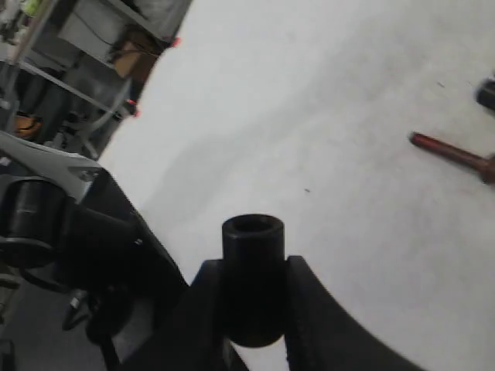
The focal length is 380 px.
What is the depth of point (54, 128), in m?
2.57
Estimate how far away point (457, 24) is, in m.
0.32
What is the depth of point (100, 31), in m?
2.71
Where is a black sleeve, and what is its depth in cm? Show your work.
Location: (253, 241)
Edge pixels: (254, 214), (254, 347)
Size in pixels = 347 − 214 = 133 px
Real size ≈ 3.7 cm
Distance = focal length × real size / size in pixels = 380 × 3.7 / 133 = 10.6 cm
